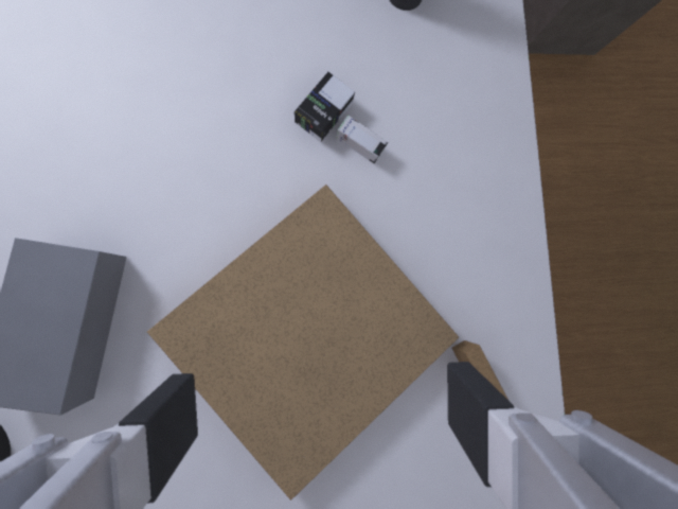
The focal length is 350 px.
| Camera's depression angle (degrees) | 82° |
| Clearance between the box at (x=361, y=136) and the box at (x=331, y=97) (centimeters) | 0.9 cm |
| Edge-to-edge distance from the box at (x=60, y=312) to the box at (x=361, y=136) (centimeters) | 25.5 cm |
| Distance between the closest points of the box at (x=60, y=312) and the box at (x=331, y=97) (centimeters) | 22.8 cm |
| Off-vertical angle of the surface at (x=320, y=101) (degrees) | 90° |
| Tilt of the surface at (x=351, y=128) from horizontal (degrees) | 1° |
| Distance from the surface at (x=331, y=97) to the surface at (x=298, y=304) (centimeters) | 22.1 cm |
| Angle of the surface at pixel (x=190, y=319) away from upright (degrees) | 90° |
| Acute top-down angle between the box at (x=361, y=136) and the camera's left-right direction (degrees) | 34° |
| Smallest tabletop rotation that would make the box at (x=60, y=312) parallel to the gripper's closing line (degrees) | 79° |
